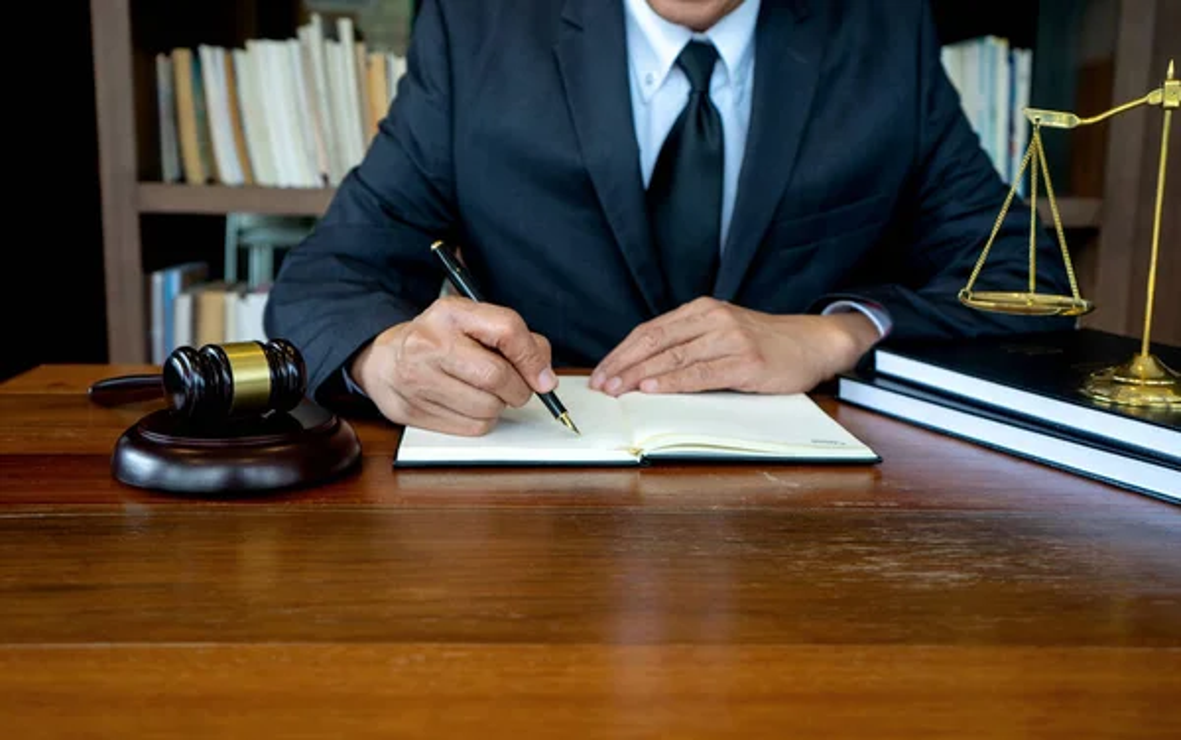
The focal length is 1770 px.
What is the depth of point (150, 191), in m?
1.736
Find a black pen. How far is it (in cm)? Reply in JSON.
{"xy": [475, 296], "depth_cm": 106.2}
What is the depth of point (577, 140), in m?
1.352
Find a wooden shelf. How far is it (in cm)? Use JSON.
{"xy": [319, 199], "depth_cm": 177.5}
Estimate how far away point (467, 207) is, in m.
1.402
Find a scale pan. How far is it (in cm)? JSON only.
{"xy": [1028, 304], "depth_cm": 102.1}
